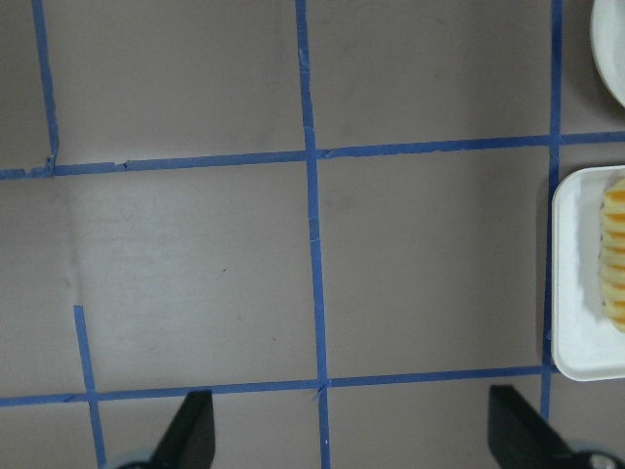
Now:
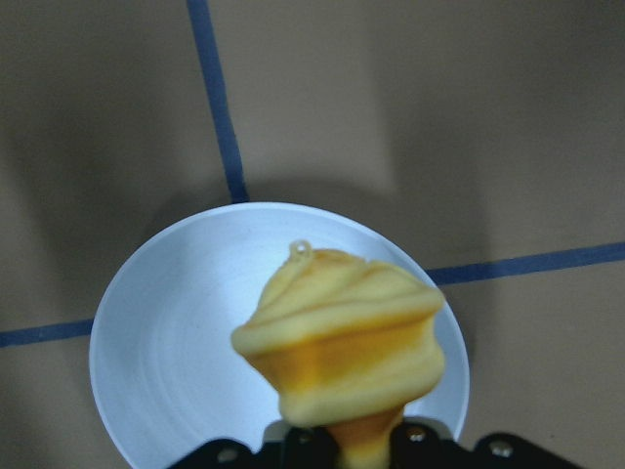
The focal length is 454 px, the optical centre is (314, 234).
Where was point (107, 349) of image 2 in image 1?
out of view
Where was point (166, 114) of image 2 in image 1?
[14, 57]
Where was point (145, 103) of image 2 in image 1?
[3, 50]
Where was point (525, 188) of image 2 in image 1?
[204, 119]
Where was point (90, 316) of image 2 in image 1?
out of view
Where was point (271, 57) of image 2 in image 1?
[73, 34]
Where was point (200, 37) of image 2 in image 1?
[36, 19]
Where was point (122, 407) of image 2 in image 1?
out of view
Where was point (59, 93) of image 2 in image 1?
out of view
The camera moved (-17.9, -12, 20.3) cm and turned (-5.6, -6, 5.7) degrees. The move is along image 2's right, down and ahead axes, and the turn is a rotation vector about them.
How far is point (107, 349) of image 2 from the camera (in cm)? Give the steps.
Match in image 1: out of view, so can't triangulate
Depth by eye ≈ 24.4 cm
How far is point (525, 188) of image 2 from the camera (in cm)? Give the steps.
Match in image 1: (204, 119)
Lens distortion: small
Without the rotation = (204, 119) rotated by (5.6, 6, -5.7) degrees = (238, 83)
Parallax in x = 238 - 525 = -287 px
Pixels from centre = 238 - 314 = -76 px
Depth = (focal length * move right - pixels from centre * move ahead) / parallax = (454 * (-17.9) - (-76) * 20.3) / (-287) = (-8126.6 - (-1542.8)) / (-287) = -6583.8 / (-287) = 22.9 cm
